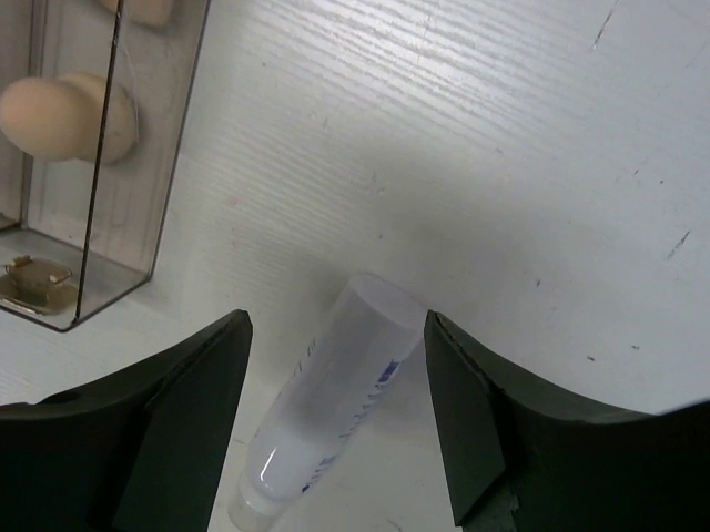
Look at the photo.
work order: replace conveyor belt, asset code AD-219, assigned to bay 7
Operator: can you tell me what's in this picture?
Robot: a whitish tube with blue markings lies on a scuffed white surface, near a see-through box with some egg-like things in it and two dark jaws at the bottom edge.
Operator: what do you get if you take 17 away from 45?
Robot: 28
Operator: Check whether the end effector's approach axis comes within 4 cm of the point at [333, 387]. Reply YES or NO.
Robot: NO
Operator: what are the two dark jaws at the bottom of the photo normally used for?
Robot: gripping and picking things up
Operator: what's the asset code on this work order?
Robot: the asset code is AD-219.
